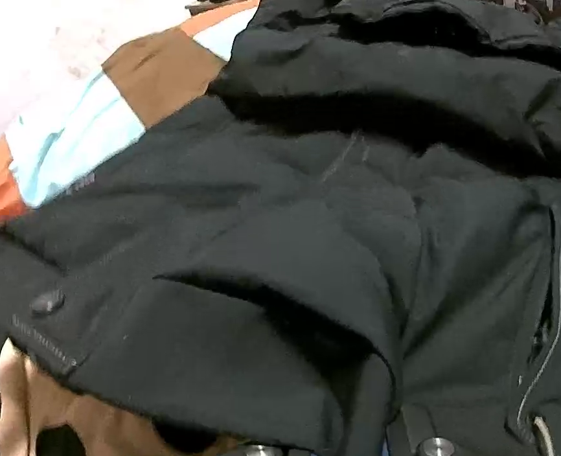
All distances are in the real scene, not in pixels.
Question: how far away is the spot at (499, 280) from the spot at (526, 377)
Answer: 5.7 cm

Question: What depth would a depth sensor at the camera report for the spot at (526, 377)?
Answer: 16.1 cm

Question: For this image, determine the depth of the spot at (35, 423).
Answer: 28.1 cm

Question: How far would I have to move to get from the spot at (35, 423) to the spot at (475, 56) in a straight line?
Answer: 53.7 cm

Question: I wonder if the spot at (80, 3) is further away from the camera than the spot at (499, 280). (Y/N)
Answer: Y

